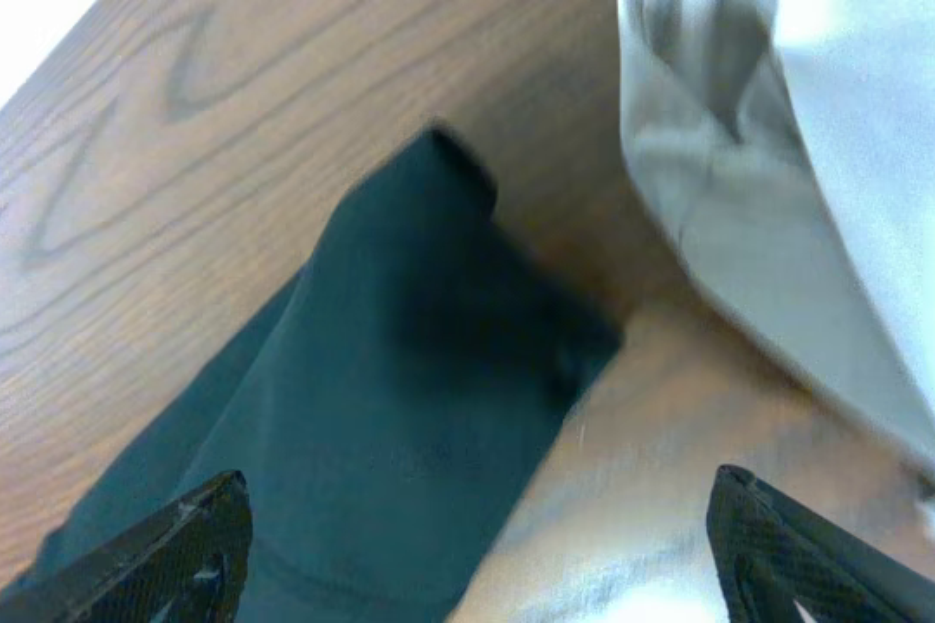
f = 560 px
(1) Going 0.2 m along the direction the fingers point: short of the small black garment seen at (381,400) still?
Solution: no
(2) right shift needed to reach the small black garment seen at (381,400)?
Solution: no
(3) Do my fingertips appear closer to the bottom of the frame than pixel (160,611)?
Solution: no
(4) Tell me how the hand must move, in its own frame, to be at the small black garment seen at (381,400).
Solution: 0.029 m left, 0.028 m down, 0.076 m forward
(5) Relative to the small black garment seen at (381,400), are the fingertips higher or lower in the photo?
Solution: lower
